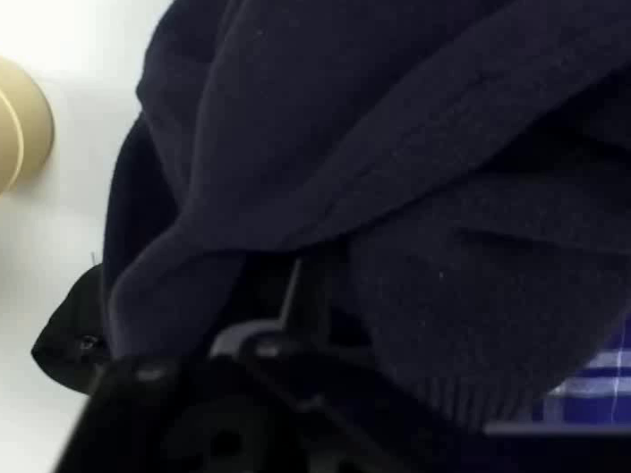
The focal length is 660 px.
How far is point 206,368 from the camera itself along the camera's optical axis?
11.9 cm

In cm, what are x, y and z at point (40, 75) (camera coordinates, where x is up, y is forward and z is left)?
(10.6, 44.4, 17.8)

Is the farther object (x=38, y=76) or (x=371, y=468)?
(x=38, y=76)

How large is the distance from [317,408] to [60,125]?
413mm

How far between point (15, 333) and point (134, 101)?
208 millimetres

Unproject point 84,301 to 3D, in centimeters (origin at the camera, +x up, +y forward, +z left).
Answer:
(-4.4, 47.3, 15.7)

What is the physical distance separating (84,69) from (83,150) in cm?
5.5

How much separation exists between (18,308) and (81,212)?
0.314ft

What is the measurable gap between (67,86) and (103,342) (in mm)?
176

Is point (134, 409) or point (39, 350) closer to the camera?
point (134, 409)

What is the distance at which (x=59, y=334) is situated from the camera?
483mm

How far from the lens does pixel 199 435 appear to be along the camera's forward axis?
0.113 m

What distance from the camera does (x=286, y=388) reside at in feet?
0.343

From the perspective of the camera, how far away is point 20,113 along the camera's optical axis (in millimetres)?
417

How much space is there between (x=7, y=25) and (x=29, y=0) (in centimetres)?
2.2

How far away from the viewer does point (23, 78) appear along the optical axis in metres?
0.437

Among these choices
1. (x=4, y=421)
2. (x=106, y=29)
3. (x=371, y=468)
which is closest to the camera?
(x=371, y=468)

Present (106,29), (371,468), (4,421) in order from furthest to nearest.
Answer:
(4,421) > (106,29) > (371,468)

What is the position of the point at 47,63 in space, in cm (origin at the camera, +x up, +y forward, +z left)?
(11.3, 44.1, 17.2)

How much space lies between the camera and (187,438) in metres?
0.111

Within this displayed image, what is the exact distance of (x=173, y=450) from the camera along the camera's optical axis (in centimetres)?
10.5

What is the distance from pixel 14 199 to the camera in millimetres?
481

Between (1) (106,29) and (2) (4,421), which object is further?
(2) (4,421)
